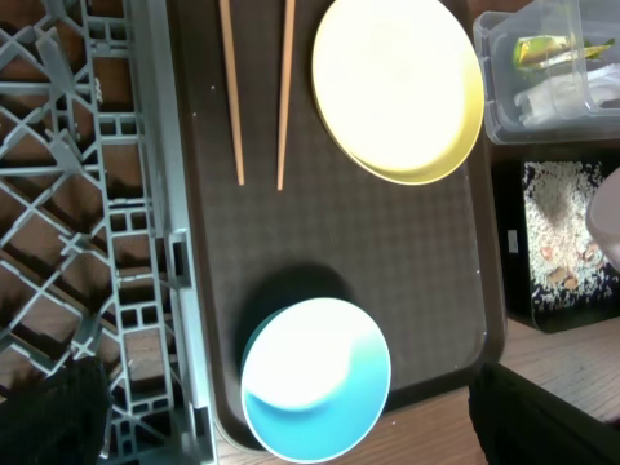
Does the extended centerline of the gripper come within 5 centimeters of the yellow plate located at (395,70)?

No.

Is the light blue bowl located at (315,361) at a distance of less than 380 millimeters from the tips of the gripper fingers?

Yes.

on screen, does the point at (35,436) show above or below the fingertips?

Below.

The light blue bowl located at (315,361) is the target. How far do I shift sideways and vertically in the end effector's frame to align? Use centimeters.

Right by 2.1 centimeters; down by 17.7 centimeters.

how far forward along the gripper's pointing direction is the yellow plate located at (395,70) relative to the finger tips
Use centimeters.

Around 35.0 centimeters.

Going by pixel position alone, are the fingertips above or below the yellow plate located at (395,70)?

Below.

